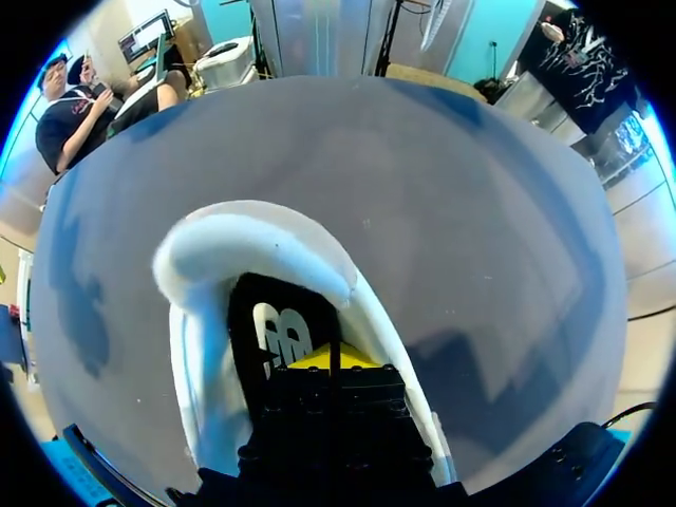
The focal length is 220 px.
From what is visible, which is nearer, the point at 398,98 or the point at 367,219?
the point at 367,219

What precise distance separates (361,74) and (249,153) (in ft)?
1.86

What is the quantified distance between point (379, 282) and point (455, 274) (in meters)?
0.07

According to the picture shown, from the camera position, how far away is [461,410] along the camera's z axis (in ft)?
0.44

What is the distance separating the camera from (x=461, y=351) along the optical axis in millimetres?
147

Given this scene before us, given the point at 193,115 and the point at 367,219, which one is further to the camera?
the point at 193,115

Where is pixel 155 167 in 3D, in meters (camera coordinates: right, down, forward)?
(-0.216, -0.109, 0.185)

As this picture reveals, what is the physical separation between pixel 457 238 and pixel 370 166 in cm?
10.0

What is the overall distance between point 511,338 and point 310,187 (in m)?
0.23

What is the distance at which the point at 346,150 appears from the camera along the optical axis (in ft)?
0.62

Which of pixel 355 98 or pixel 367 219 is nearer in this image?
pixel 367 219

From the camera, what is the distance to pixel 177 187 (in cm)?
17.8

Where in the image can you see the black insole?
[277,326]

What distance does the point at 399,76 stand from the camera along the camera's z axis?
1365 millimetres

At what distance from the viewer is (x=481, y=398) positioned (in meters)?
0.14

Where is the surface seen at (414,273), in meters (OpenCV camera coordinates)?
(0.060, 0.011, 0.163)

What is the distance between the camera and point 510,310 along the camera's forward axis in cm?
15.6

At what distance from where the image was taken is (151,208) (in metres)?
0.17
